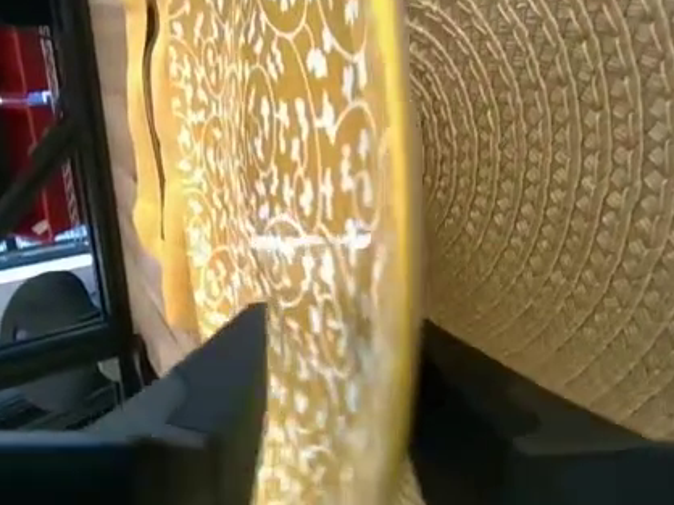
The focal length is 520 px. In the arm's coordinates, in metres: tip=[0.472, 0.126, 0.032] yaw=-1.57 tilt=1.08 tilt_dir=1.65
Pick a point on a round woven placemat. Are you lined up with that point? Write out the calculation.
Round woven placemat: at (605, 57)
Spot straight below the gripper: (330, 327)
Gap right in the picture: about 0.020 m
Gap up in the picture: about 0.054 m
Picture right, in the arm's axes = (cos(yaw), sin(yaw)) = (cos(-1.57), sin(-1.57)) = (0.001, -1.000)
Picture up, in the arm's axes = (-sin(yaw), cos(yaw)) = (1.000, 0.001)
Move = gap right * picture right + gap up * picture up = 0.020 * (0.001, -1.000) + 0.054 * (1.000, 0.001) = (0.054, -0.020) m
Target = tip + move = (0.472, 0.126) + (0.054, -0.020) = (0.526, 0.106) m
Distance to move = sqrt(0.054^2 + (-0.020)^2) = 0.058 m
Lined up (within 0.02 m)? 0.058 >= 0.02, so no
